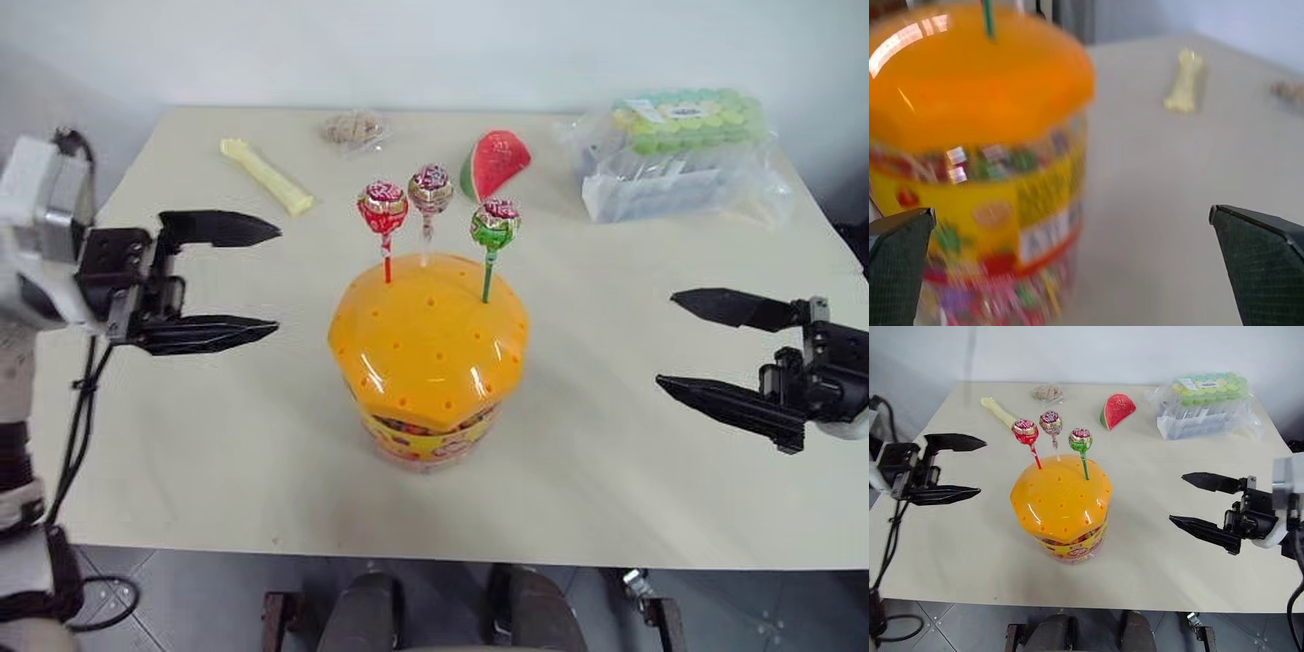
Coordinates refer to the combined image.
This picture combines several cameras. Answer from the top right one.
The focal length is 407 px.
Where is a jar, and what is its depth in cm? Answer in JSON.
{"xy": [968, 165], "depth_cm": 19.2}
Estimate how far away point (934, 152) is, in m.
0.186
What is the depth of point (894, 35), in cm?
19.6
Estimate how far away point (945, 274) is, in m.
0.236
